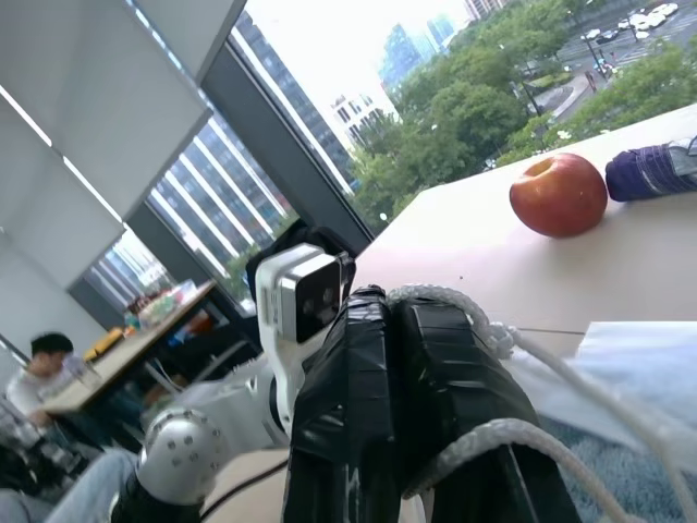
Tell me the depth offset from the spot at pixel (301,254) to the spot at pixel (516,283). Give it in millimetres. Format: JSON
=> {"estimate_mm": 190}
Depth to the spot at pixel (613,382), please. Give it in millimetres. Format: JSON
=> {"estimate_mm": 280}
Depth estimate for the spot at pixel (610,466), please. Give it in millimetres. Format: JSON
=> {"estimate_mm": 238}
